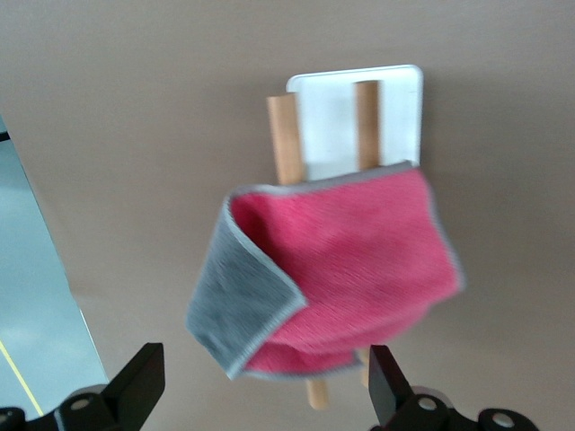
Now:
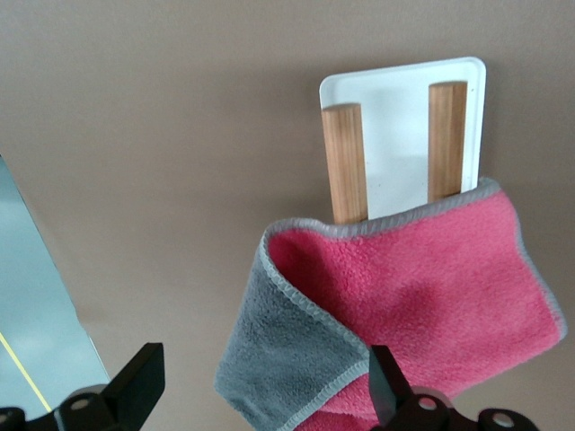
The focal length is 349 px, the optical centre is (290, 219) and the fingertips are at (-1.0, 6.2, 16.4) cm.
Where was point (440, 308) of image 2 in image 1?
[361, 256]
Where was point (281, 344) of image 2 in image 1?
[236, 283]
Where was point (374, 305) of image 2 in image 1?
[308, 250]
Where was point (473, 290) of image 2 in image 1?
[389, 244]
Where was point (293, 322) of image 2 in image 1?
[244, 264]
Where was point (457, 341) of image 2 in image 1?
[374, 283]
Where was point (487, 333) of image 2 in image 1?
[398, 278]
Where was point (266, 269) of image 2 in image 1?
[227, 221]
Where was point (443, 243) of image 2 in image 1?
[364, 205]
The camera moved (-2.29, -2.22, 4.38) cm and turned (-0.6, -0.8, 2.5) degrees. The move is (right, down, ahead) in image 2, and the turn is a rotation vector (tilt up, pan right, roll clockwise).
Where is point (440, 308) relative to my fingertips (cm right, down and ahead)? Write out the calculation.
Match in image 1: (361, 256)
Lens distortion: small
Corrected for the turn = (361, 256) rotated by (0.6, 0.8, -2.5) degrees = (367, 249)
Shift in x = 367 - 440 = -73 px
Pixels from centre = 367 - 290 = 77 px
Depth = (focal length * move right - pixels from centre * move ahead) / shift = (349 * (-2.29) - 77 * 4.38) / (-73) = (-799.21 - 337.26) / (-73) = -1136.47 / (-73) = 15.6 cm
Right of the camera = (x - centre x) * depth / focal length = (440 - 290) * 15.6 / 349 = 6.7 cm
Down from the camera = (y - centre y) * depth / focal length = (308 - 219) * 15.6 / 349 = 4.0 cm
Offset = (right, down, depth) - fingertips = (6.7, 4.0, 15.6) - (-1.0, 6.2, 16.4) = (7.7, -2.2, -0.8) cm
Between the fingers? no
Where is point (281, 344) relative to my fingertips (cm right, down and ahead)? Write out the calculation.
Match in image 1: (236, 283)
Lens distortion: small
Corrected for the turn = (236, 283) rotated by (0.6, 0.8, -2.5) degrees = (244, 281)
Shift in y = 281 - 344 = -63 px
Pixels from centre = 281 - 219 = 62 px
Depth = (focal length * move down - pixels from centre * move ahead) / shift = (349 * (-2.22) - 62 * 4.38) / (-63) = (-774.78 - 271.56) / (-63) = -1046.34 / (-63) = 16.6 cm
Right of the camera = (x - centre x) * depth / focal length = (281 - 290) * 16.6 / 349 = -0.4 cm
Down from the camera = (y - centre y) * depth / focal length = (344 - 219) * 16.6 / 349 = 5.9 cm
Offset = (right, down, depth) - fingertips = (-0.4, 5.9, 16.6) - (-1.0, 6.2, 16.4) = (0.6, -0.3, 0.2) cm
Between the fingers? yes
